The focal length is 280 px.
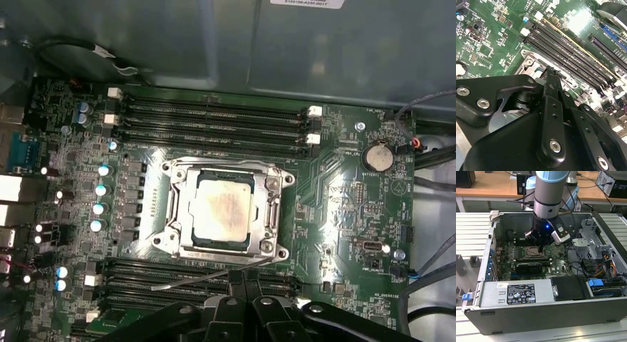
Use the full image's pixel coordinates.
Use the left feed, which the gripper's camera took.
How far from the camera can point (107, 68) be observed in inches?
7.92

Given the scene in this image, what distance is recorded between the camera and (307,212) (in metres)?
0.213

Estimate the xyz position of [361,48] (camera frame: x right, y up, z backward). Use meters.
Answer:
(0.071, 0.066, -0.147)

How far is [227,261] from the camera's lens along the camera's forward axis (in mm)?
209

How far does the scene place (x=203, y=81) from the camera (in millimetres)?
214

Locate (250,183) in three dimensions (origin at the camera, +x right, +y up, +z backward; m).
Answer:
(0.019, -0.006, -0.211)

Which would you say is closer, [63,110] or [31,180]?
[31,180]

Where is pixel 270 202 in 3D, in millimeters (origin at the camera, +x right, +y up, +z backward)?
(32, -21, -208)

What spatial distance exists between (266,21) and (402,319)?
21.6 centimetres

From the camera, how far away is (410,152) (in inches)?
8.10

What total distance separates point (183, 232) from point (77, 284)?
0.089 m

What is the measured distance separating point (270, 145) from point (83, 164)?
14.5 centimetres

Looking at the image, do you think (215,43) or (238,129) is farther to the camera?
(238,129)

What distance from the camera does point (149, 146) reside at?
218 mm

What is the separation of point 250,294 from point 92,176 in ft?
0.503

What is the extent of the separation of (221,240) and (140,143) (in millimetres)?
96

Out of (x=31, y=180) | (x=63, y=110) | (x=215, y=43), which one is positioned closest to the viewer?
(x=215, y=43)

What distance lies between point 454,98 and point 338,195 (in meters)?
0.102

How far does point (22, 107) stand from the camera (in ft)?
0.642

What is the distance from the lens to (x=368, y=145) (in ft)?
0.711

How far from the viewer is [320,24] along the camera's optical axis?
13.1cm

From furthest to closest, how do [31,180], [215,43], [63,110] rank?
[63,110]
[31,180]
[215,43]
